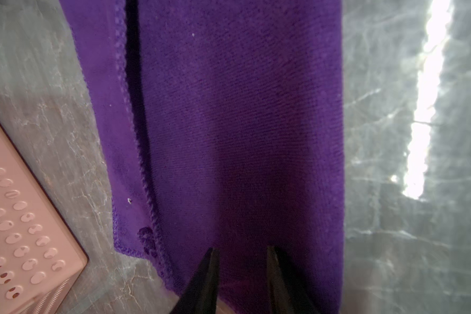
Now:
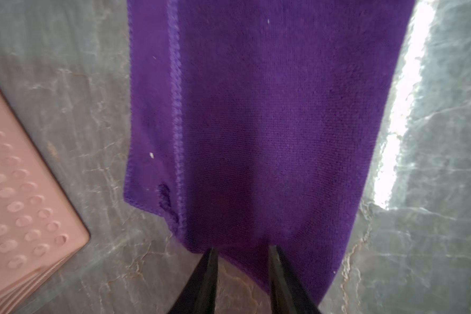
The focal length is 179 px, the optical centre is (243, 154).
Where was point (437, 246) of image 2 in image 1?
[431, 279]
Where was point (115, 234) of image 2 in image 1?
[106, 258]
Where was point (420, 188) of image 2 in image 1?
[396, 207]
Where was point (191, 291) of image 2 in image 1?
on the gripper
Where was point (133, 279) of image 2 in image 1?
[128, 300]
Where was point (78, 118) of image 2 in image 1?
[60, 149]
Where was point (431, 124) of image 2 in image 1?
[397, 123]
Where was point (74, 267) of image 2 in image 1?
[82, 287]
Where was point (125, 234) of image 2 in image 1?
[114, 258]
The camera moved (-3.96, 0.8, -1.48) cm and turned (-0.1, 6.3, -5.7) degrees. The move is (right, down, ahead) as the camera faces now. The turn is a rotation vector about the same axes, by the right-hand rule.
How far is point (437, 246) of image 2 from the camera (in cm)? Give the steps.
Match in image 1: (431, 279)
Lens distortion: small, but non-square pixels can throw off triangulation
Estimated depth ≈ 9.1 cm
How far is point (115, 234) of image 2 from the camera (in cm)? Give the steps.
Match in image 1: (106, 258)
Lens distortion: small, but non-square pixels can throw off triangulation
Estimated depth ≈ 18.5 cm
